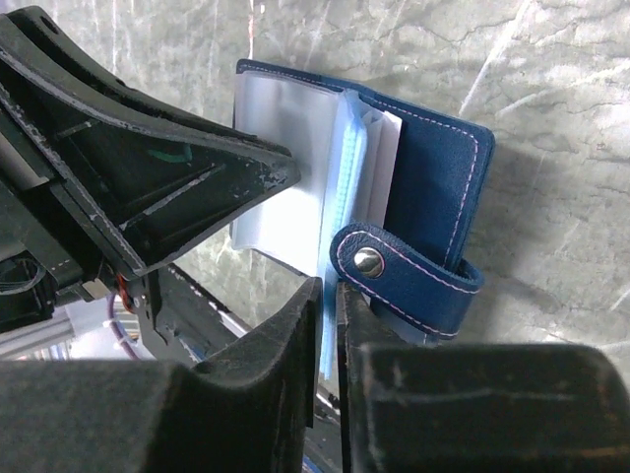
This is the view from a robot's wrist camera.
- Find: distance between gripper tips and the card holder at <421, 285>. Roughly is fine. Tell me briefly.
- Distance from the fingertips to the card holder: 38 mm.
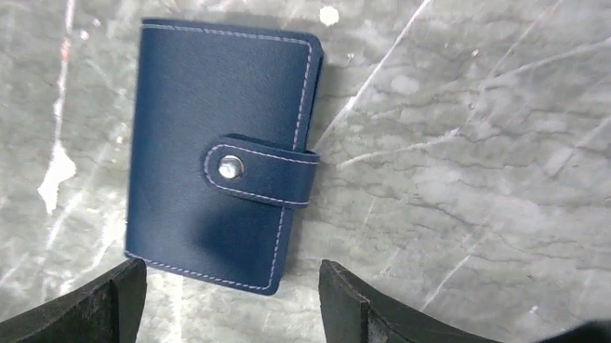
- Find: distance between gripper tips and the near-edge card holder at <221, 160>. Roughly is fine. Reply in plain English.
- Distance from the fingertips to the near-edge card holder: 43 mm.
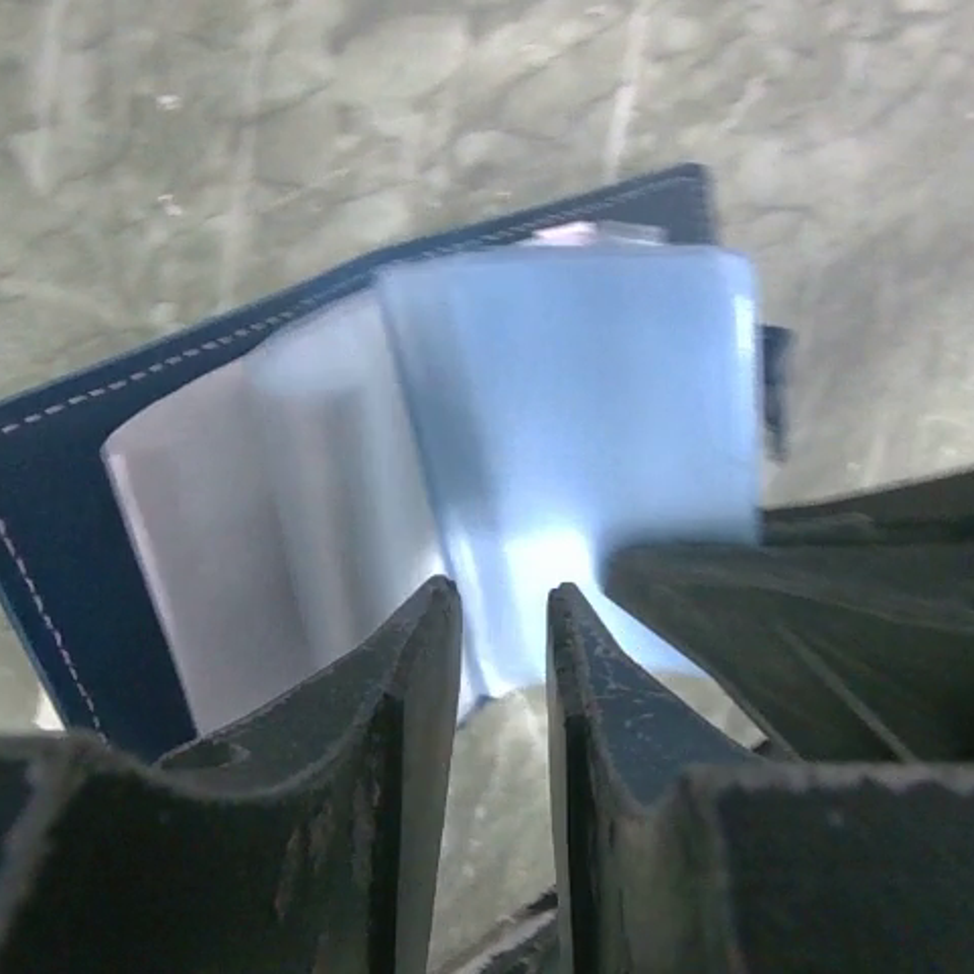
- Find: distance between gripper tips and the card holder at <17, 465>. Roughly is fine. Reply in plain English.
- Distance from the fingertips to the card holder at <17, 465>: 78 mm.
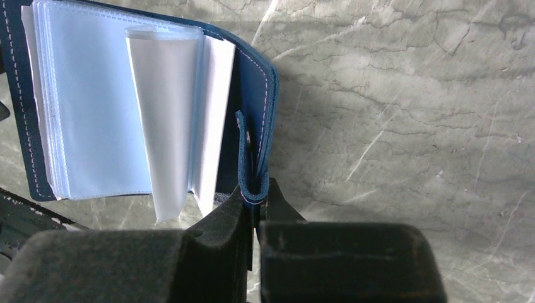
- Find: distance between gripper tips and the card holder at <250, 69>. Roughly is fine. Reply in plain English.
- Distance from the fingertips to the card holder at <250, 69>: 66 mm.
